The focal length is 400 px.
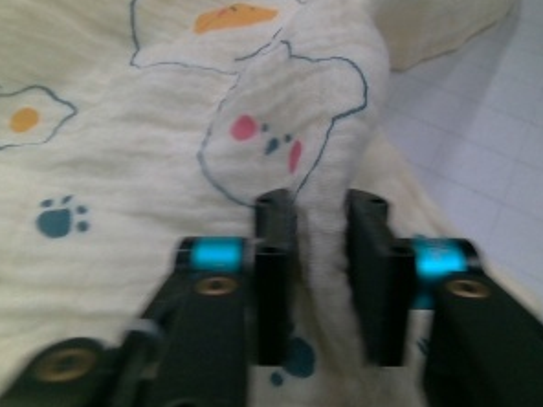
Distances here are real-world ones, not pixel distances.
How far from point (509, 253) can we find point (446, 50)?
0.091 metres

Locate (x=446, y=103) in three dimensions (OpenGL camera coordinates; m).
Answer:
(0.065, 0.037, -0.146)

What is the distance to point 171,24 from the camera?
0.161 metres

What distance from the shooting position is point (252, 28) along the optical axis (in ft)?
0.504

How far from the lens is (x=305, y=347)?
8.5 centimetres

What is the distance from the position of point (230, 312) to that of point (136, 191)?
2.28 inches

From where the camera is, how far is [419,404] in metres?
0.080

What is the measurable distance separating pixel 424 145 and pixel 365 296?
7.6cm

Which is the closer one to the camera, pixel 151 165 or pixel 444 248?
pixel 444 248

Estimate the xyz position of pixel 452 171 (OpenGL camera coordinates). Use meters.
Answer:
(0.060, 0.011, -0.130)

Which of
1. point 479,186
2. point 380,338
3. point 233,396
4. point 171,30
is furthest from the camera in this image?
point 171,30

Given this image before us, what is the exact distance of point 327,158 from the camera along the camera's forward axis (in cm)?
9.0

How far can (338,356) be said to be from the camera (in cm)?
8.4

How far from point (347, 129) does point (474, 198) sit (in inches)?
2.31

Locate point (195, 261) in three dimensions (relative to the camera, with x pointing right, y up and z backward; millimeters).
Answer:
(-14, -11, -75)

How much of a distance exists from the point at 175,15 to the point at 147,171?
8.5 centimetres

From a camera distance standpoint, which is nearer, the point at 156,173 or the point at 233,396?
the point at 233,396

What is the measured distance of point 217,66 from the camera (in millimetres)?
138

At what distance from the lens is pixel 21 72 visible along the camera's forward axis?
14.4 centimetres

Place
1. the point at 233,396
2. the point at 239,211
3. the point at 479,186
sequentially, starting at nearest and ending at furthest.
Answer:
1. the point at 233,396
2. the point at 239,211
3. the point at 479,186

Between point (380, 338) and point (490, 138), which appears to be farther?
point (490, 138)

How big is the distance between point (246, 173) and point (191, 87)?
0.047 m

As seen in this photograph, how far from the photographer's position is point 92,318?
9.1 cm
